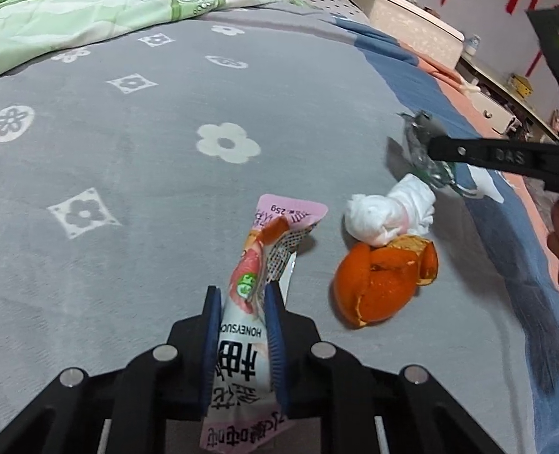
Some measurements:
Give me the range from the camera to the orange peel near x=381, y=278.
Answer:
5.8 inches.
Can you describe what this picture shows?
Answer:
A black gripper reaches for a colorful wrapper on a grey flower-patterned sheet, next to a crumpled white tissue and an orange peel, while another black gripper holds a piece of clear plastic at the right.
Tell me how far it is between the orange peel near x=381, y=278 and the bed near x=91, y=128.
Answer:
8.8 inches.
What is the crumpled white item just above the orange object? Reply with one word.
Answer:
Tissue
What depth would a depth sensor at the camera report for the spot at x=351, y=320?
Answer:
6.1 inches.
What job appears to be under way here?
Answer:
Robot grippers seem to be picking up litter from a bed.
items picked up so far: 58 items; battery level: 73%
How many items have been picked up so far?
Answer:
58 items have been picked up so far.
